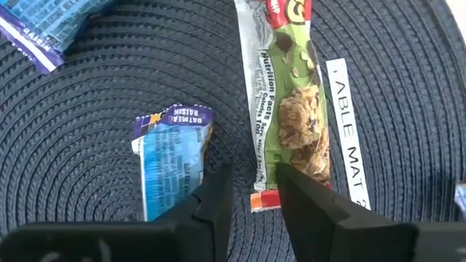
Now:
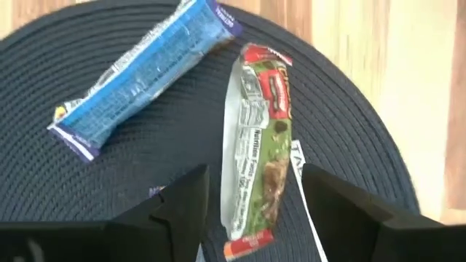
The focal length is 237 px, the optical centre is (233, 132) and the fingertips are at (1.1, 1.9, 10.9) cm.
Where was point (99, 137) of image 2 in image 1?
[59, 31]
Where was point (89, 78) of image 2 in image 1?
out of view
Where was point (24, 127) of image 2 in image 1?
out of view
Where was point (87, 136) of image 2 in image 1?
[39, 27]
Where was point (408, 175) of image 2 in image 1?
out of view
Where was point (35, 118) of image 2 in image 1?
out of view
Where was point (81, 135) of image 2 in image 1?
[32, 27]
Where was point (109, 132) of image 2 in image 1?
[76, 24]
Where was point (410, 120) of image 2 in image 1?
out of view
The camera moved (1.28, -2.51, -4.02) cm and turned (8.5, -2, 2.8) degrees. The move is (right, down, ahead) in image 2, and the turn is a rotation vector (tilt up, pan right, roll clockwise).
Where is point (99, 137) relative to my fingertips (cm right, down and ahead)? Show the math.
In image 1: (59, 31)
Lens distortion: small
Corrected for the turn = (59, 31) rotated by (-8.5, 2, -2.8) degrees = (76, 80)
Shift in y = 80 − 137 = -57 px
Pixels from centre = 80 − 132 = -52 px
Depth = (focal length × move down − pixels from centre × move ahead) ÷ shift = (237 × (-2.51) − (-52) × (-4.02)) ÷ (-57) = (-594.87 − 209.04) ÷ (-57) = -803.91 ÷ (-57) = 14.1 cm
Right of the camera = (x − centre x) × depth ÷ focal length = (99 − 233) × 14.1 ÷ 237 = -8.0 cm
Down from the camera = (y − centre y) × depth ÷ focal length = (137 − 132) × 14.1 ÷ 237 = 0.3 cm
From the fingertips = (right, down, depth) − fingertips = (-8.0, 0.3, 14.1) − (1.1, 1.9, 10.9) = (-9.1, -1.6, 3.2) cm
Between the fingers? no
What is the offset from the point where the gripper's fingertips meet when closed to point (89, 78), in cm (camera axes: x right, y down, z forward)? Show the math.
In image 1: out of view, so can't triangulate
Estimated depth ≈ 15.6 cm
Right of the camera = (x − centre x) × depth ÷ focal length = (89 − 233) × 15.6 ÷ 237 = -9.5 cm
Down from the camera = (y − centre y) × depth ÷ focal length = (78 − 132) × 15.6 ÷ 237 = -3.6 cm
From the fingertips = (right, down, depth) − fingertips = (-9.5, -3.6, 15.6) − (1.1, 1.9, 10.9) = (-10.6, -5.5, 4.7) cm
Between the fingers? no
